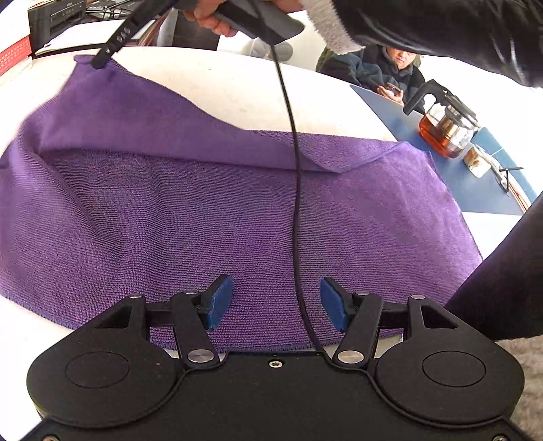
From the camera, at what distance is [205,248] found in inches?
6.08

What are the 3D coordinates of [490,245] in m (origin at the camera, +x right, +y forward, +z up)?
(0.366, 0.315, -0.039)

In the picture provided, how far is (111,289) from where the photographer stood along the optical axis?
11.8 cm

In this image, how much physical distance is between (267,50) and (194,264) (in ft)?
6.027

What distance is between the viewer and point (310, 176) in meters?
0.228

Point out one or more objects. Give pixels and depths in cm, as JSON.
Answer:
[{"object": "purple towel", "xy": [203, 217], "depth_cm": 16.7}, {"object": "teapot", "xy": [445, 125], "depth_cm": 42.5}, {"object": "white table", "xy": [217, 77], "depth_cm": 30.8}]

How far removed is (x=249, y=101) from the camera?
28.8cm

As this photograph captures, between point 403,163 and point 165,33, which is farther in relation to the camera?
point 165,33

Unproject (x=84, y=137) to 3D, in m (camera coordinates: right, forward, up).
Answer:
(-0.160, 0.162, 0.072)

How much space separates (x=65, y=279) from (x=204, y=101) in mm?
233

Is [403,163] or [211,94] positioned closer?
[211,94]

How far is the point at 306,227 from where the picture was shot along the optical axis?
7.55 inches

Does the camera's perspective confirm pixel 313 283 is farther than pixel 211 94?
No

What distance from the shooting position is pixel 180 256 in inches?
5.72

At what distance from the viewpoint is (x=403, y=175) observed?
1.008 ft

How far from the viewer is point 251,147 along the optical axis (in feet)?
0.703

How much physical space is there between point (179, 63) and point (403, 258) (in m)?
0.390

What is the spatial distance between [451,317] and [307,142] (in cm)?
22.8
